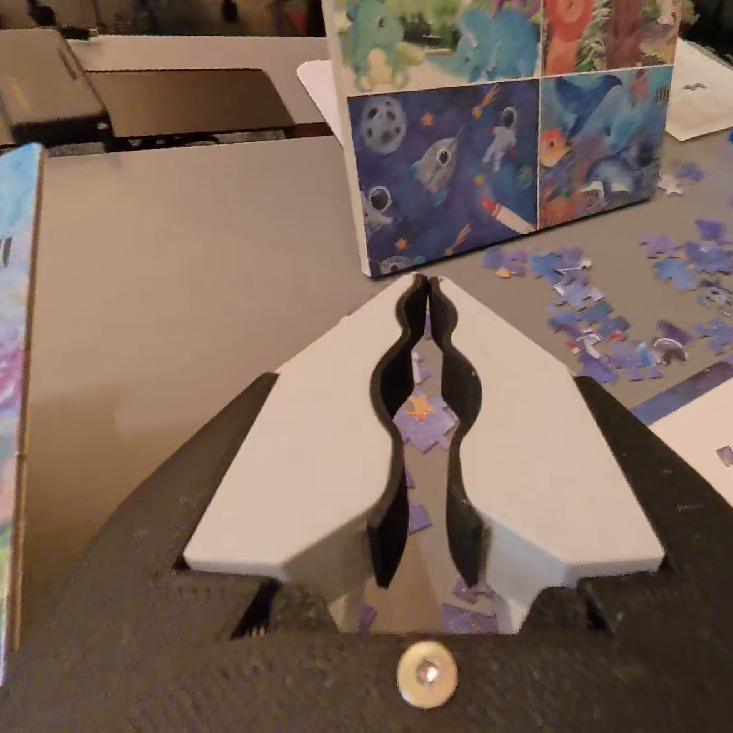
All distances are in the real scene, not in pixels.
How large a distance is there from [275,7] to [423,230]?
2306mm

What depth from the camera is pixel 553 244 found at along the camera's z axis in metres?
0.378

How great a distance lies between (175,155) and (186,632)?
0.394 meters

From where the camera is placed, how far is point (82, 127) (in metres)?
0.370

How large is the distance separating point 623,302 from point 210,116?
14.27 inches

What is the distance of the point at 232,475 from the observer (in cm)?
8.1

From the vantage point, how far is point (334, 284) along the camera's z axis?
1.092ft

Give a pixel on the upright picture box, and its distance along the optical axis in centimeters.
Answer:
(485, 57), 30.2 centimeters

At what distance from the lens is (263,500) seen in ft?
0.251

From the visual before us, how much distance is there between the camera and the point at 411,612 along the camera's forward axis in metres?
0.228

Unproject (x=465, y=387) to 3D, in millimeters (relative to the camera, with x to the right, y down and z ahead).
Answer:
(21, 4, 100)

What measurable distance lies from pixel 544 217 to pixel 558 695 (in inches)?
15.10

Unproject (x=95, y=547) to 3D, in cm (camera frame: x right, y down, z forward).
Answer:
(-3.4, 2.3, 7.4)

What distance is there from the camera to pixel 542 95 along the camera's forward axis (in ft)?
1.088

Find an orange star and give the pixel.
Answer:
[420,410]

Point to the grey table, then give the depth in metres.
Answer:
(193, 316), 0.307 metres

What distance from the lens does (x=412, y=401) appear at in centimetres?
28.8
